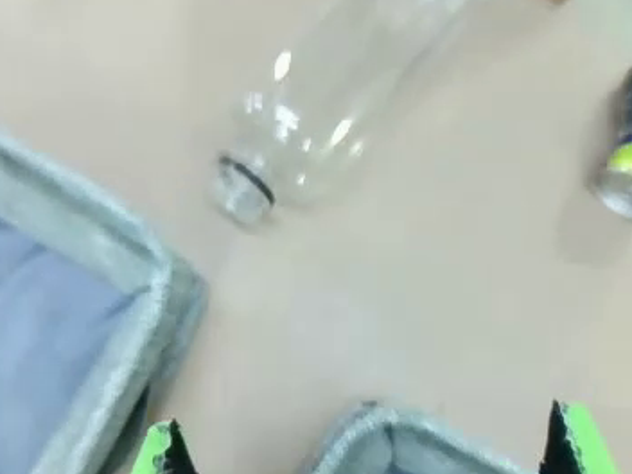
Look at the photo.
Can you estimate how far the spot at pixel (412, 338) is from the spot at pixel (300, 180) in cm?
about 12.0 centimeters
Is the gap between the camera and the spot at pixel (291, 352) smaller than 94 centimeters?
yes
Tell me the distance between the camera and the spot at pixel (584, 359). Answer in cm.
about 39.5 centimeters
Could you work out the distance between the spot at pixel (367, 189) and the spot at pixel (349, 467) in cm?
about 17.3 centimeters
